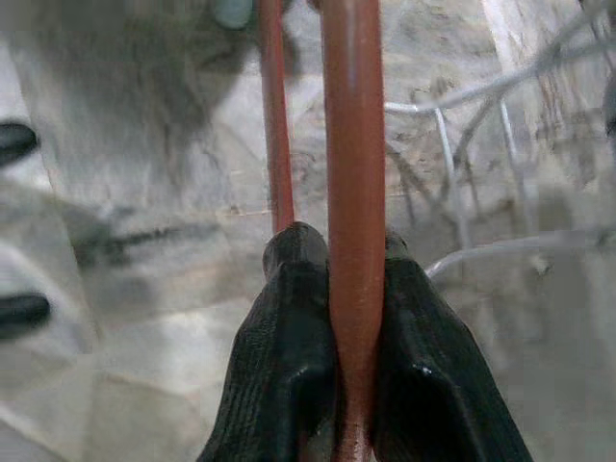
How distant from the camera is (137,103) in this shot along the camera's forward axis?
751mm

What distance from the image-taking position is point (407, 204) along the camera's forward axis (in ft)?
3.115

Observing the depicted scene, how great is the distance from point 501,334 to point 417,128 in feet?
1.872

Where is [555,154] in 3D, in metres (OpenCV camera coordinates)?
(0.764, -0.224, 1.203)

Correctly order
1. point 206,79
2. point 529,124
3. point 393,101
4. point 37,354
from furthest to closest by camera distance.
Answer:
1. point 529,124
2. point 393,101
3. point 206,79
4. point 37,354

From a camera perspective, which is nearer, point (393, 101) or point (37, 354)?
point (37, 354)

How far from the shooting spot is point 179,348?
0.718m

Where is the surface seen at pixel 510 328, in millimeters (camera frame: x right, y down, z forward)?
(530, 265, 1021)

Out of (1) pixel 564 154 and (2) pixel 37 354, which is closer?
(2) pixel 37 354

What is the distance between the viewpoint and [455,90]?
1.077 meters

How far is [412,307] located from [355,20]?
4.5 cm

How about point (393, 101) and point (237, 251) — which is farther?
point (393, 101)

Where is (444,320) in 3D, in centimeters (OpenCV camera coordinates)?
(2.1, 1.4, 6.1)

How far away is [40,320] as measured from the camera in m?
0.644

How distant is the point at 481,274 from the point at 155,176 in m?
0.812

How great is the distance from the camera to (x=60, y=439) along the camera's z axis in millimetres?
636

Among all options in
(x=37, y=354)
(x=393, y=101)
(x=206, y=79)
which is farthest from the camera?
(x=393, y=101)

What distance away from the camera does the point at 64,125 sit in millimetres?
694

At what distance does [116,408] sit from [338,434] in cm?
74.3

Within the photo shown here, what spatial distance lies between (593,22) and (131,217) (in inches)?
33.22

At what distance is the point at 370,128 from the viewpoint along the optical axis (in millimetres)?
61

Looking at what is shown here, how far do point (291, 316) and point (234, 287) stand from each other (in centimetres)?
73.1

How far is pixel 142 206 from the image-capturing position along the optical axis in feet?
2.384
